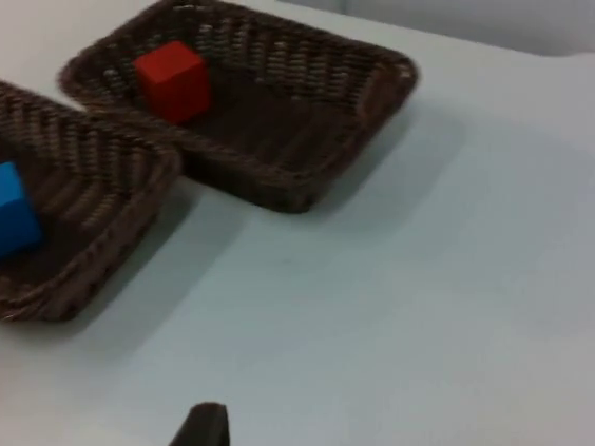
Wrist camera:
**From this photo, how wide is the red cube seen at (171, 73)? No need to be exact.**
approximately 6 centimetres

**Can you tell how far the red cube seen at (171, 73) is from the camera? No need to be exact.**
approximately 58 centimetres

